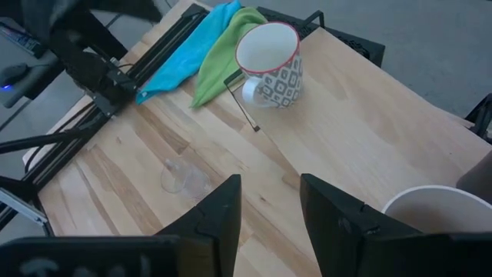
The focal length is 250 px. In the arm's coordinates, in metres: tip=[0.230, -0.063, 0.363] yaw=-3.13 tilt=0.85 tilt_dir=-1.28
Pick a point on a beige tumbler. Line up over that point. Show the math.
Beige tumbler: at (440, 214)
Going straight down, the gripper lands at: (318, 241)
Offset right in the picture ≈ 0.110 m
Offset up in the picture ≈ 0.003 m
Picture right, in the arm's axes = (cos(yaw), sin(yaw)) = (cos(-3.13), sin(-3.13)) = (-1.000, -0.012)
Picture up, in the arm's axes = (-sin(yaw), cos(yaw)) = (0.012, -1.000)
Move = offset right · picture right + offset up · picture up = 0.110 · (-1.000, -0.012) + 0.003 · (0.012, -1.000) = (-0.110, -0.004) m
Goal = tip + move = (0.230, -0.063) + (-0.110, -0.004) = (0.120, -0.067) m
Distance to move = √((-0.110)² + (-0.004)²) = 0.110 m
Lined up before the move (within 0.02 m)? 0.110 ≥ 0.02, so no
